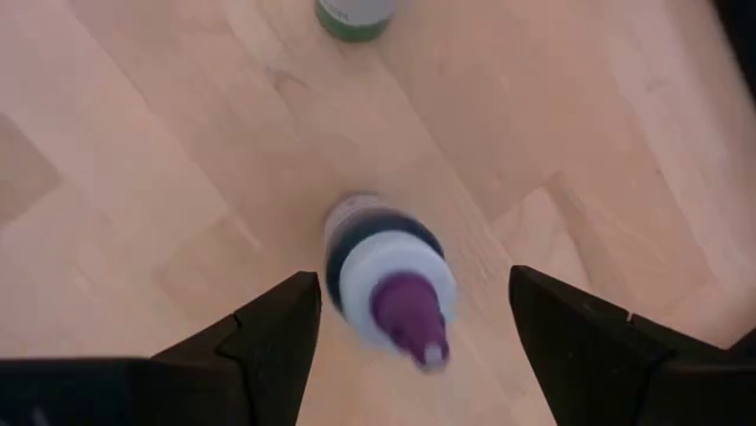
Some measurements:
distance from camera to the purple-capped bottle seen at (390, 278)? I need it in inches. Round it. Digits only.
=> 4
